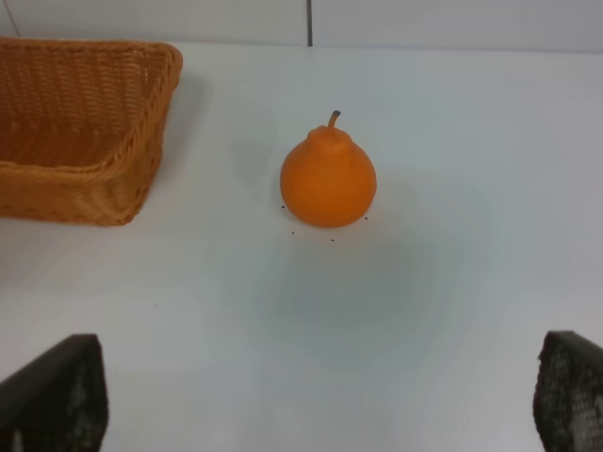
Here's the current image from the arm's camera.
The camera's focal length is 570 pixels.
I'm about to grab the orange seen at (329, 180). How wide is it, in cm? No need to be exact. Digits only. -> 8
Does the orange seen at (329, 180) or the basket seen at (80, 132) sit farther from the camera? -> basket
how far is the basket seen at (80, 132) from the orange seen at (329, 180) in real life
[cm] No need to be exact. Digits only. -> 30
